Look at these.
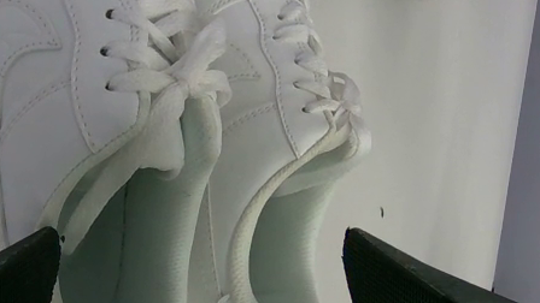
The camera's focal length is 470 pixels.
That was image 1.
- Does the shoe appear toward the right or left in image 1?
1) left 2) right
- 1)
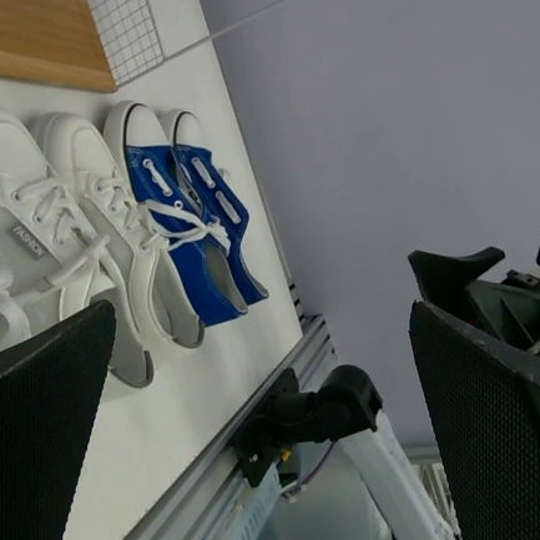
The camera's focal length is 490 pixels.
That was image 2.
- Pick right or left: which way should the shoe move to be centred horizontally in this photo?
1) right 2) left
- 1)
